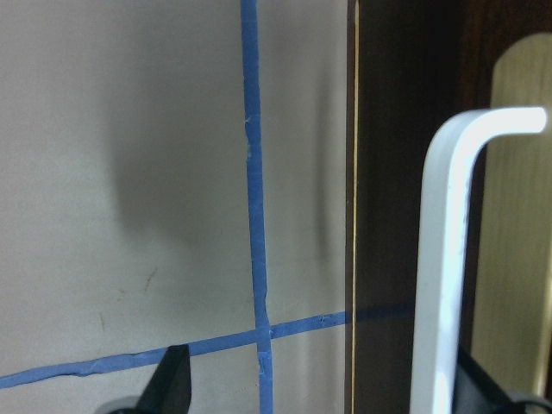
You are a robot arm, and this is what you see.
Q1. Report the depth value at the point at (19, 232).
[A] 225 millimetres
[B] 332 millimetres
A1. [A] 225 millimetres

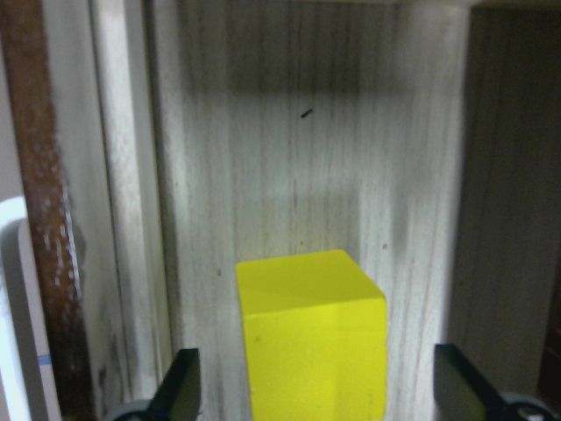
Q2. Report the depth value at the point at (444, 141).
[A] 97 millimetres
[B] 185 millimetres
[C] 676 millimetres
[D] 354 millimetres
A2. [B] 185 millimetres

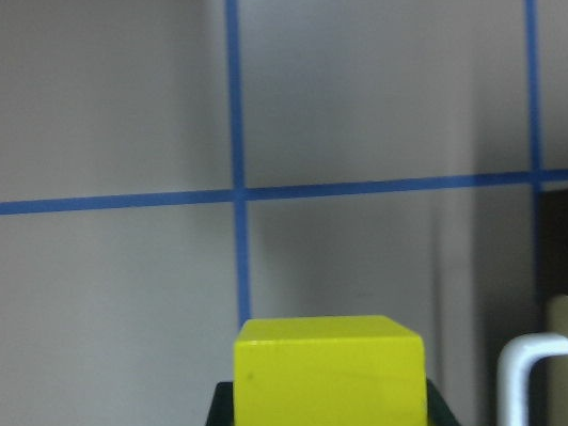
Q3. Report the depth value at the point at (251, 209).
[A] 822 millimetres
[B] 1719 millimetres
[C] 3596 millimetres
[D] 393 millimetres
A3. [D] 393 millimetres

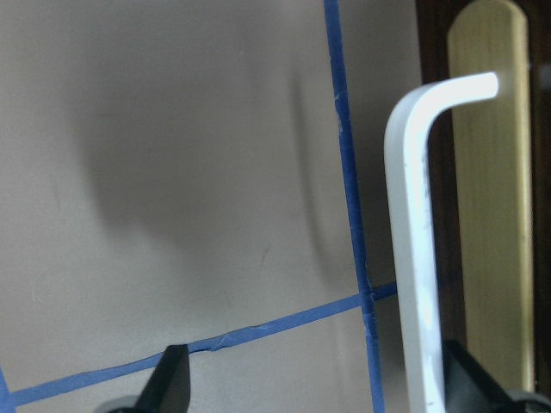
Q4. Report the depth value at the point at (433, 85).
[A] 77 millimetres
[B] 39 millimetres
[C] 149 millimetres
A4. [C] 149 millimetres

